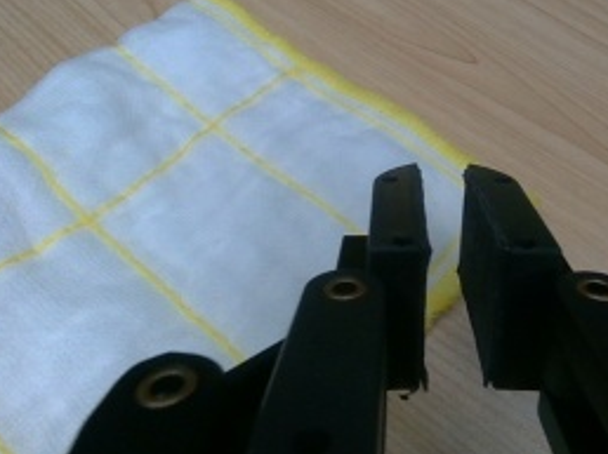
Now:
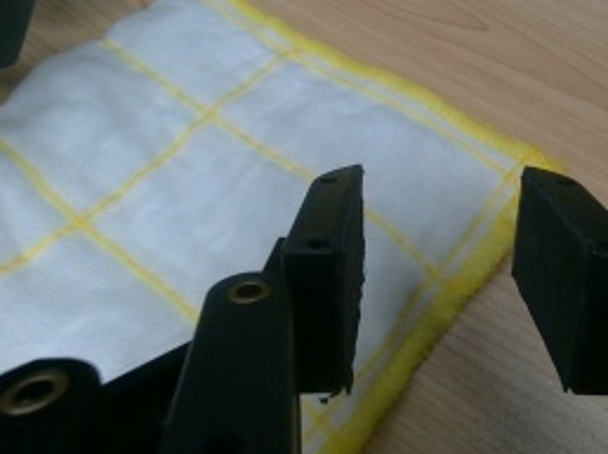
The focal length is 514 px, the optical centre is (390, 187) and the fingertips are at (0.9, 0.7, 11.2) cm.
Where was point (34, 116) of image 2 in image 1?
[49, 117]
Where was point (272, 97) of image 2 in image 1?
[273, 114]
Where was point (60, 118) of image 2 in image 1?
[73, 121]
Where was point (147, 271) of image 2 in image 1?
[149, 270]
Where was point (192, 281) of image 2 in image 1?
[189, 281]
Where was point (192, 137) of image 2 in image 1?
[196, 147]
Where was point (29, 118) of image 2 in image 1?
[44, 119]
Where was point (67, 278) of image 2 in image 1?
[74, 272]
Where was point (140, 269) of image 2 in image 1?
[142, 268]
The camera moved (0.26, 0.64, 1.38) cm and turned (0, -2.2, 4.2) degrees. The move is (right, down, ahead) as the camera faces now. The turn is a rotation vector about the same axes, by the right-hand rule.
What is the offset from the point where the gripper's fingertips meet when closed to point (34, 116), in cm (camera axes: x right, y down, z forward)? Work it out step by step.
Match in image 1: (49, 117)
Lens distortion: small
Without the rotation = (49, 117) rotated by (0, 2.2, -4.2) degrees = (73, 143)
Parallax in x = 73 − 34 = 39 px
Pixels from centre = 73 − 390 = -317 px
Depth = (focal length × move right − pixels from centre × move ahead) ÷ parallax = (514 × 0.26 − (-317) × 1.38) ÷ 39 = (133.64 − (-437.46)) ÷ 39 = 571.1 ÷ 39 = 14.6 cm
Right of the camera = (x − centre x) × depth ÷ focal length = (34 − 390) × 14.6 ÷ 514 = -10.1 cm
Down from the camera = (y − centre y) × depth ÷ focal length = (116 − 187) × 14.6 ÷ 514 = -2.0 cm
From the fingertips = (right, down, depth) − fingertips = (-10.1, -2.0, 14.6) − (0.9, 0.7, 11.2) = (-11.0, -2.7, 3.4) cm
Between the fingers? no
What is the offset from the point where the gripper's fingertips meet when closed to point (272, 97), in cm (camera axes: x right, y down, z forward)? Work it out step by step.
Match in image 1: (273, 114)
Lens distortion: small
Without the rotation = (273, 114) rotated by (0, 2.2, -4.2) degrees = (289, 123)
Parallax in y = 123 − 97 = 26 px
Pixels from centre = 123 − 187 = -64 px
Depth = (focal length × move down − pixels from centre × move ahead) ÷ parallax = (514 × 0.64 − (-64) × 1.38) ÷ 26 = (328.96 − (-88.32)) ÷ 26 = 417.28 ÷ 26 = 16.0 cm
Right of the camera = (x − centre x) × depth ÷ focal length = (272 − 390) × 16.0 ÷ 514 = -3.7 cm
Down from the camera = (y − centre y) × depth ÷ focal length = (97 − 187) × 16.0 ÷ 514 = -2.8 cm
From the fingertips = (right, down, depth) − fingertips = (-3.7, -2.8, 16.0) − (0.9, 0.7, 11.2) = (-4.6, -3.5, 4.8) cm
Between the fingers? no
